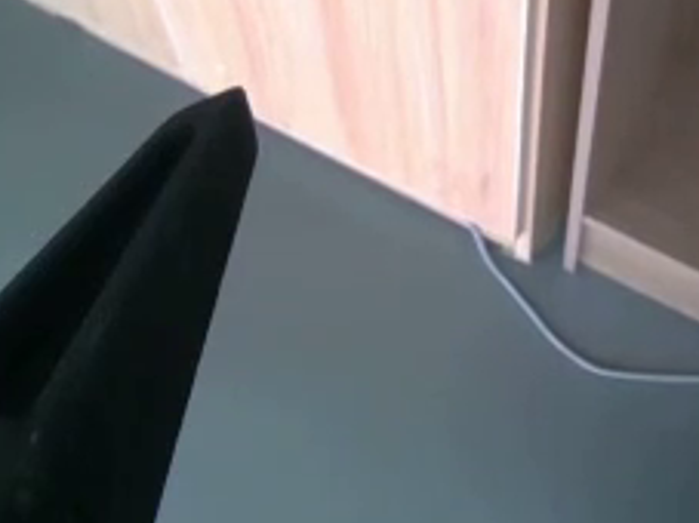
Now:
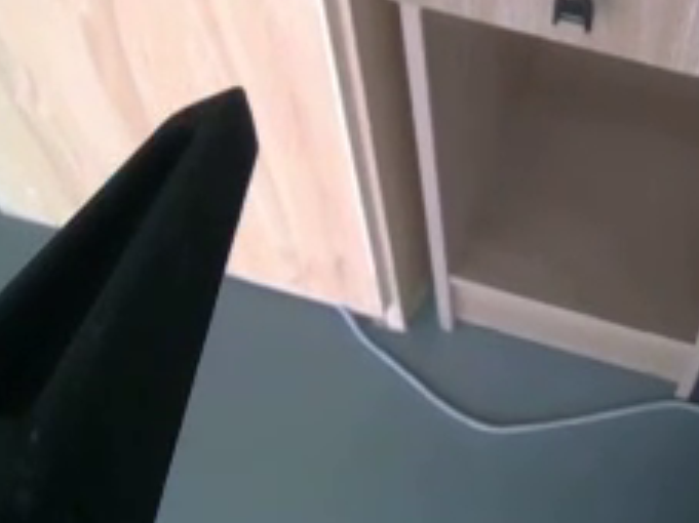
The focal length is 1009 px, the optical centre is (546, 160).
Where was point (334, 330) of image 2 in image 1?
[462, 252]
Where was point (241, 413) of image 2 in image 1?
[367, 310]
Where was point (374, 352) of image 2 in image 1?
[497, 278]
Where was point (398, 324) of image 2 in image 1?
[525, 255]
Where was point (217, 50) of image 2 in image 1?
out of view
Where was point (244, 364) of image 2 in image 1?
[377, 267]
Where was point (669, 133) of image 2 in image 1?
out of view
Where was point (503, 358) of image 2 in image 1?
[618, 308]
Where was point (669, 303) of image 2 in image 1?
out of view
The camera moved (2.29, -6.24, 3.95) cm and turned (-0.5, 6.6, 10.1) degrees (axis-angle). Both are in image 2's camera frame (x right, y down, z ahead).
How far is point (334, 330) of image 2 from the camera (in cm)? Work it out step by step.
Match in image 1: (462, 252)
Lens distortion: small
Without the rotation = (462, 252) rotated by (0.5, -6.6, -10.1) degrees = (361, 268)
Parallax in y = 268 - 330 = -62 px
Pixels from centre = 268 - 160 = 108 px
Depth = (focal length × move down - pixels from centre × move ahead) / parallax = (1009 × (-6.24) - 108 × 3.95) / (-62) = (-6296.16 - 426.6) / (-62) = -6722.76 / (-62) = 108.4 cm
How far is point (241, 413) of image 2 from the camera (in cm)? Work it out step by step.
Match in image 1: (367, 310)
Lens distortion: small
Without the rotation = (367, 310) rotated by (0.5, -6.6, -10.1) degrees = (274, 345)
Parallax in y = 345 - 413 = -68 px
Pixels from centre = 345 - 160 = 185 px
Depth = (focal length × move down - pixels from centre × move ahead) / parallax = (1009 × (-6.24) - 185 × 3.95) / (-68) = (-6296.16 - 730.75) / (-68) = -7026.91 / (-68) = 103.3 cm
